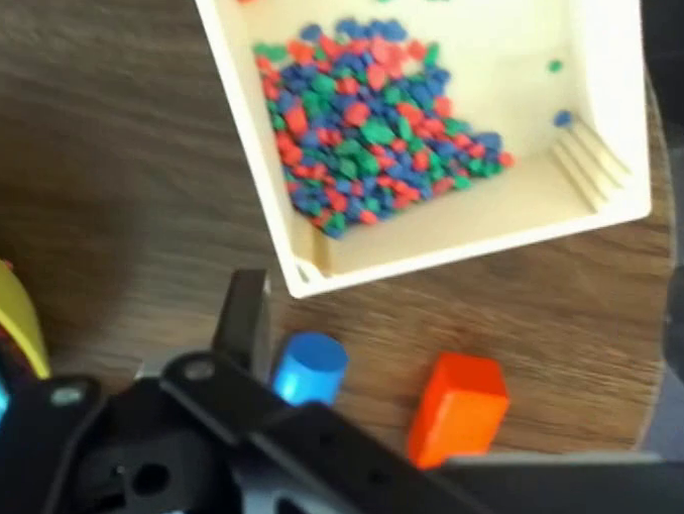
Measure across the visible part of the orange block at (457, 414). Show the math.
True span ≈ 3.8 cm
Opposite edges: (420, 401), (497, 428)
Span in the image = √((497 − 420)² + (428 − 401)²) = 82 px
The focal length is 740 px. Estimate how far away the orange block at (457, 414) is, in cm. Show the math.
Distance = focal length × true span / span in the image = 740 × 3.8 / 82 = 34.3 cm
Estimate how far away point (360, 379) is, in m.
0.368
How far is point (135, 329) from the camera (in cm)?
34.9
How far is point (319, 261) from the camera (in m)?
0.273
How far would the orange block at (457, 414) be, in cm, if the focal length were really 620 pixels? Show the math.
Distance = focal length × true span / span in the image = 620 × 3.8 / 82 = 28.7 cm
